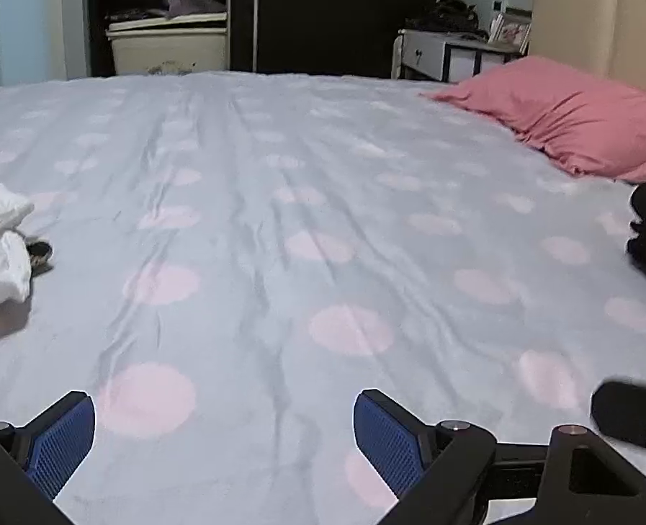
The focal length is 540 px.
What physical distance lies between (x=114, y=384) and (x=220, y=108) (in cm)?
86.9

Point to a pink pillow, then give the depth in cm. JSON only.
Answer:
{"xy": [577, 116], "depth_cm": 101.2}

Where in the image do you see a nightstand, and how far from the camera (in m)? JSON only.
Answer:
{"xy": [448, 51], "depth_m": 1.803}

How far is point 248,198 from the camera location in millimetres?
677

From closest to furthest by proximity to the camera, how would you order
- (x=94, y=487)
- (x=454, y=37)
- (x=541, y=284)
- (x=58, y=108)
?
1. (x=94, y=487)
2. (x=541, y=284)
3. (x=58, y=108)
4. (x=454, y=37)

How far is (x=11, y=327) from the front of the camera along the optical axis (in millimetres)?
385

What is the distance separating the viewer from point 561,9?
1538 mm

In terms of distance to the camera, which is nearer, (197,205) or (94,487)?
(94,487)

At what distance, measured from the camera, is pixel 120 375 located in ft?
1.179

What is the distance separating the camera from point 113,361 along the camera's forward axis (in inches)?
14.58

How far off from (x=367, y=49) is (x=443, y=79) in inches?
29.04

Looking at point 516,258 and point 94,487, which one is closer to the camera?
point 94,487

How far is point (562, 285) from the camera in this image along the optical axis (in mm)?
561

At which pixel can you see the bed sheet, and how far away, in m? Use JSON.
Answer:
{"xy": [261, 224], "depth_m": 0.608}

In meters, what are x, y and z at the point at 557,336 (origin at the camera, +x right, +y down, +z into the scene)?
(0.222, 0.067, 0.471)

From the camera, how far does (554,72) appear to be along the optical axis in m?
1.227

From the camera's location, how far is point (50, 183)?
0.679 meters

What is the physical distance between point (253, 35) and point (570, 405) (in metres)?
2.322

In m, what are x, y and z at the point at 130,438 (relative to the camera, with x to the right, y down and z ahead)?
(-0.118, 0.111, 0.311)

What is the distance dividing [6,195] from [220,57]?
6.938 ft
